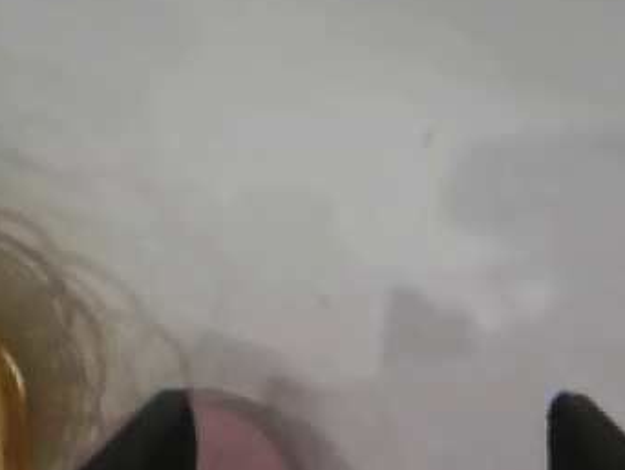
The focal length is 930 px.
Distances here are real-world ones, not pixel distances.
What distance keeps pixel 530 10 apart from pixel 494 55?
0.049 ft

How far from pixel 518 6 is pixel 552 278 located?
0.234 feet

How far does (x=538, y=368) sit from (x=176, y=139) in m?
0.115

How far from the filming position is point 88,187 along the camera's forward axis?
26.8 centimetres

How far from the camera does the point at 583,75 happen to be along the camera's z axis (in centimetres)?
23.3

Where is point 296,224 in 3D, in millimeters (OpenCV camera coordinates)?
(-4, -3, 250)

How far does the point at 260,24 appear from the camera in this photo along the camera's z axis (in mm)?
259

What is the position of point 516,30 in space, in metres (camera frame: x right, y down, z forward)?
(0.053, -0.053, 0.239)

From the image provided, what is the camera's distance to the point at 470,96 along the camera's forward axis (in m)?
0.241

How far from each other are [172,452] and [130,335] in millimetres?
156

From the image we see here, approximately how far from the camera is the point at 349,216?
246 mm

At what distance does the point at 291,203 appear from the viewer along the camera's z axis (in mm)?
251

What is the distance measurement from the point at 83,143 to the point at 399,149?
0.091 meters

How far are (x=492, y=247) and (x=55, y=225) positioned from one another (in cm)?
12.3

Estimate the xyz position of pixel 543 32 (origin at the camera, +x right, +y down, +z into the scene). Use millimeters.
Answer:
(59, -52, 237)

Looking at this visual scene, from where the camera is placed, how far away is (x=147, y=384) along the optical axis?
0.844ft

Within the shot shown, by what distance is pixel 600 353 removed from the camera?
0.739 ft

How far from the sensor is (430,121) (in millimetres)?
243
